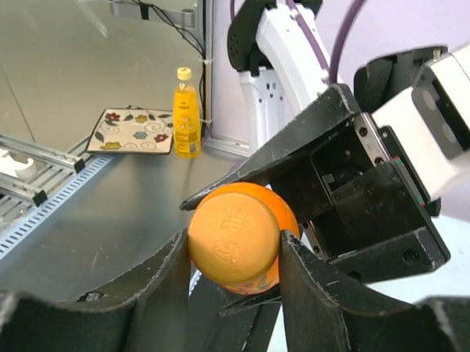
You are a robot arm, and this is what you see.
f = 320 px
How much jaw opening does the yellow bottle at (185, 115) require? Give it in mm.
It's about 61 mm across.
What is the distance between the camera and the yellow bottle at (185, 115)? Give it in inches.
It's about 29.3 in away.
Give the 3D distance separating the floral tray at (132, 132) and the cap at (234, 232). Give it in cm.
They're about 83.3 cm apart.
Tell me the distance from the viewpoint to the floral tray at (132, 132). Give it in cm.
88.4 cm.
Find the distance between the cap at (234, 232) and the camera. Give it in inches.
About 5.1 in.
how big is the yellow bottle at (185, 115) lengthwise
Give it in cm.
It measures roughly 22.4 cm.
